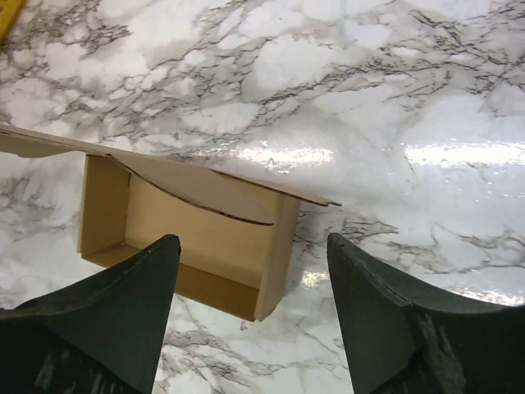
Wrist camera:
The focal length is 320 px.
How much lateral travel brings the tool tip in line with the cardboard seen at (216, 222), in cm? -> 3.6 cm to the left.
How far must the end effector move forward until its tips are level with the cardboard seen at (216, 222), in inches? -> 3.4 in.
